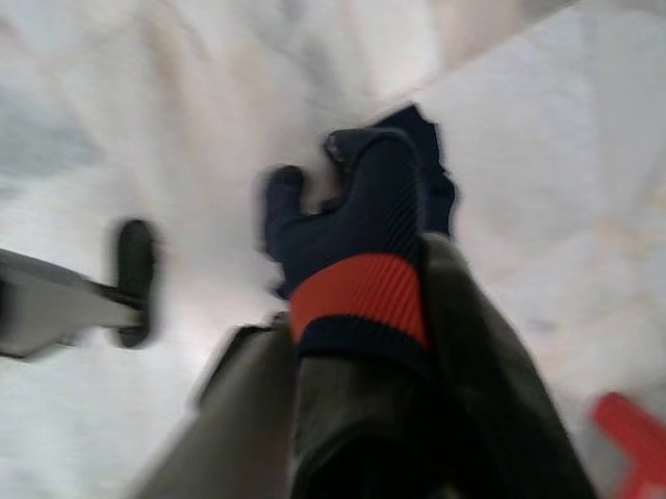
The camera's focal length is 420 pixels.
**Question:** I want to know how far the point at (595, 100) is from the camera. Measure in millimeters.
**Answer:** 664

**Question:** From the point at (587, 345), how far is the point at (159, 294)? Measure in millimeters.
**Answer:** 733

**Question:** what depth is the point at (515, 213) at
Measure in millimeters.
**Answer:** 675

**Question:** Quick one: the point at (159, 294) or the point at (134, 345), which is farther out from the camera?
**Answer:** point at (159, 294)

